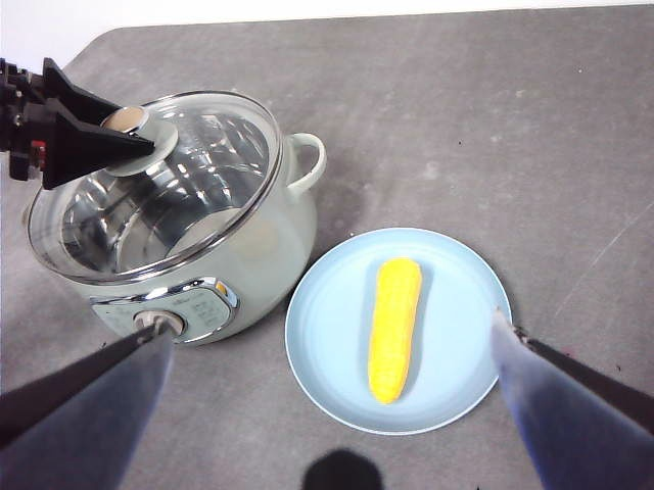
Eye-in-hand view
If the end effector wanted to touch the plate at pixel (327, 348), how should it shift along each of its own axes?
A. 0.006m to the left, 0.175m down and 0.249m forward
B. 0.006m to the left, 0.175m up and 0.249m forward
=> A.
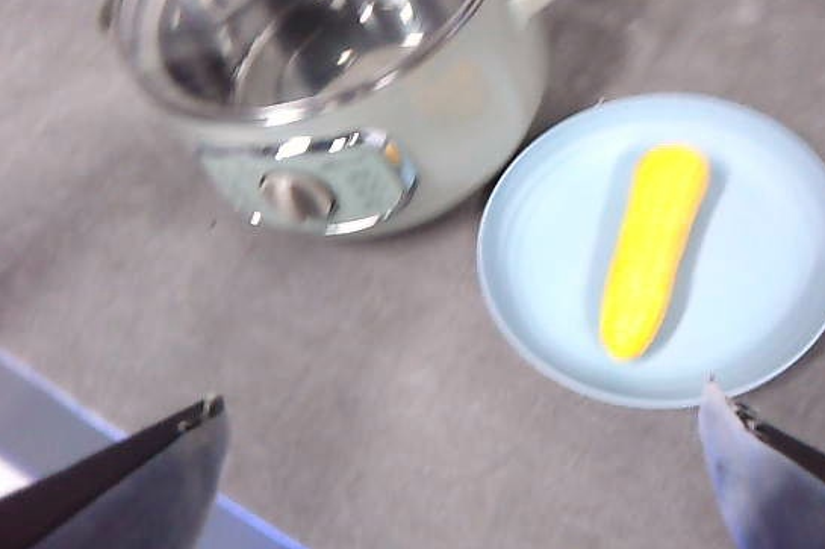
If the end effector wanted to touch the steamer, how should it shift along each of its own axes?
A. 0.084m to the left, 0.044m up and 0.406m forward
B. 0.084m to the right, 0.044m up and 0.406m forward
C. 0.084m to the right, 0.044m down and 0.406m forward
D. 0.084m to the left, 0.044m down and 0.406m forward
=> A.
